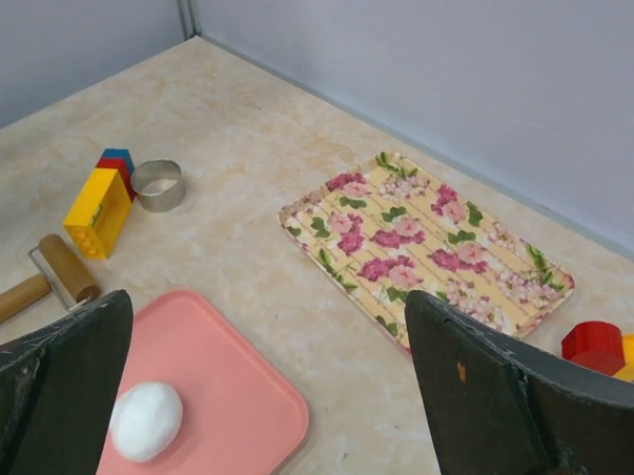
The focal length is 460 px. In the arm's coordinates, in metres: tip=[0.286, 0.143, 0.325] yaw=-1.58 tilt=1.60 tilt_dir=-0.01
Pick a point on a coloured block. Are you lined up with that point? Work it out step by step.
Coloured block: at (102, 205)
Going straight down, the gripper lands: below the picture
Gap right in the picture ≈ -0.212 m
Gap up in the picture ≈ 0.304 m
Picture right, in the arm's axes = (cos(yaw), sin(yaw)) = (cos(-1.58), sin(-1.58)) = (-0.009, -1.000)
Picture up, in the arm's axes = (-sin(yaw), cos(yaw)) = (1.000, -0.009)
Move = gap right × picture right + gap up × picture up = -0.212 × (-0.009, -1.000) + 0.304 × (1.000, -0.009) = (0.306, 0.209) m
Goal = tip + move = (0.286, 0.143) + (0.306, 0.209) = (0.592, 0.352) m
Length of the move = √(0.306² + 0.209²) = 0.371 m
Lined up (within 0.02 m)? 0.371 ≥ 0.02, so no
